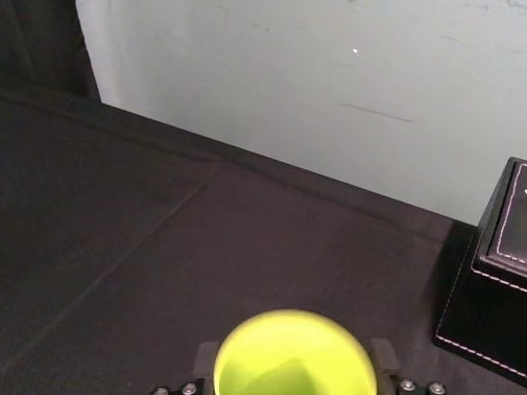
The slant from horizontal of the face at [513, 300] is 90 deg.
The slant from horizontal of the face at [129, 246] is 0 deg.
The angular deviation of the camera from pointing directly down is 50 deg.
